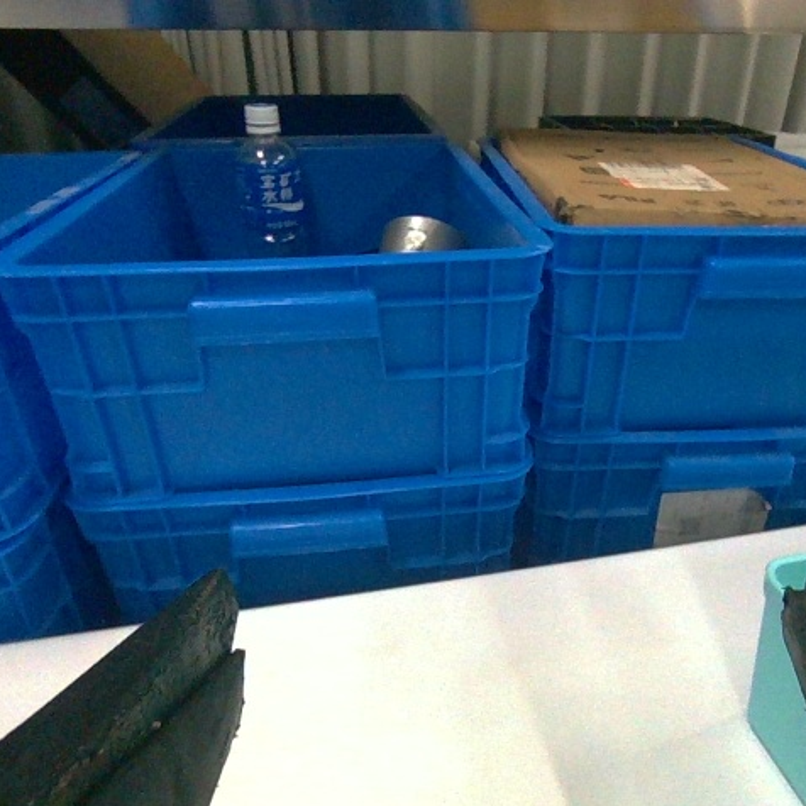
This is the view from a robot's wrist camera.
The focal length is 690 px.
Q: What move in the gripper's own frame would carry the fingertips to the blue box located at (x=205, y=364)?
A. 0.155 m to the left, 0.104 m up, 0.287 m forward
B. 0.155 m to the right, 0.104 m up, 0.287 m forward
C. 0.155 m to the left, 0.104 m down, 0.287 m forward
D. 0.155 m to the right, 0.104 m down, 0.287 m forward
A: C.
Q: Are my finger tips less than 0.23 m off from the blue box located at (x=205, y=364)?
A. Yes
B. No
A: B.
